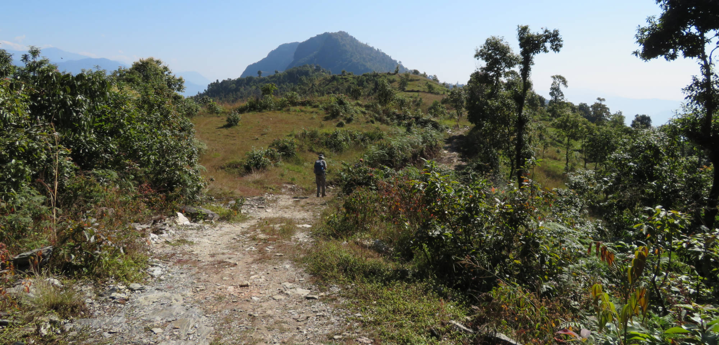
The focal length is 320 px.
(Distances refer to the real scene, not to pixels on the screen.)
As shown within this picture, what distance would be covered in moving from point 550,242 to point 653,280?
1.73 meters

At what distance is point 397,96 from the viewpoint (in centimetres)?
3962

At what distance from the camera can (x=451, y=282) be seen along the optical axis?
5.44 meters

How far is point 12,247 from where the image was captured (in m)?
4.63

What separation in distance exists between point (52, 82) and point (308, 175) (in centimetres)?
1084

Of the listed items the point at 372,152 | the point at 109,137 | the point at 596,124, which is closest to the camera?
the point at 109,137

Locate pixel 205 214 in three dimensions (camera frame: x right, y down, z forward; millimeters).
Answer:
(-4364, 1199, 9078)

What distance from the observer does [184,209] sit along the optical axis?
29.2ft

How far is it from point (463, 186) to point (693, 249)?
277 centimetres

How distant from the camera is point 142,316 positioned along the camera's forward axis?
13.9 ft

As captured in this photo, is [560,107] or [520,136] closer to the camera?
[520,136]

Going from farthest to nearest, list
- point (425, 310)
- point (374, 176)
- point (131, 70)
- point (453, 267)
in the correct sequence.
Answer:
1. point (131, 70)
2. point (374, 176)
3. point (453, 267)
4. point (425, 310)

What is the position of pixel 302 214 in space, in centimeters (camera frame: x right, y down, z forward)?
(-192, 142, 1087)

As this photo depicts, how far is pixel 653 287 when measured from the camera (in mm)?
3480

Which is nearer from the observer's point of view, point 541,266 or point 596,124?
point 541,266

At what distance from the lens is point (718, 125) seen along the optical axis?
9266mm

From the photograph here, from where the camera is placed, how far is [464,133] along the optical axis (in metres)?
35.8

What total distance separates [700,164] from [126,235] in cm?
1889

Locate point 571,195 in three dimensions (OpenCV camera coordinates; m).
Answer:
(7.91, 0.87, 11.95)

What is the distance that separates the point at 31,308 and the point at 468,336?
5.18 metres

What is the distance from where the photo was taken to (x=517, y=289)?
4145mm

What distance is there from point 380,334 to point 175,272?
3.92 metres

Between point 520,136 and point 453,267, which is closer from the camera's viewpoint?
point 453,267
